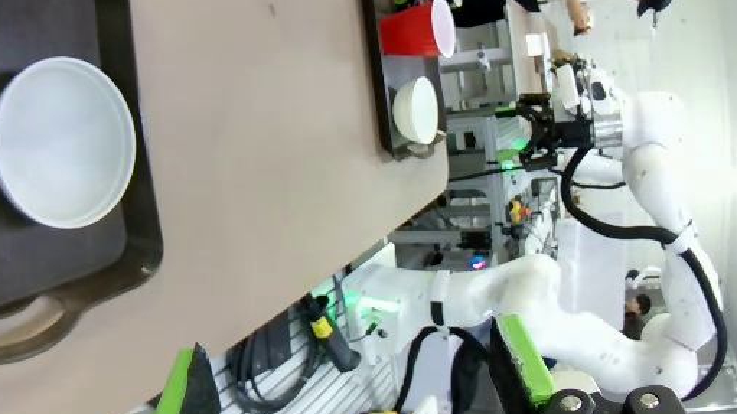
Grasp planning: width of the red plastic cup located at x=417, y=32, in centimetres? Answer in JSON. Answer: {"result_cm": 7.9}
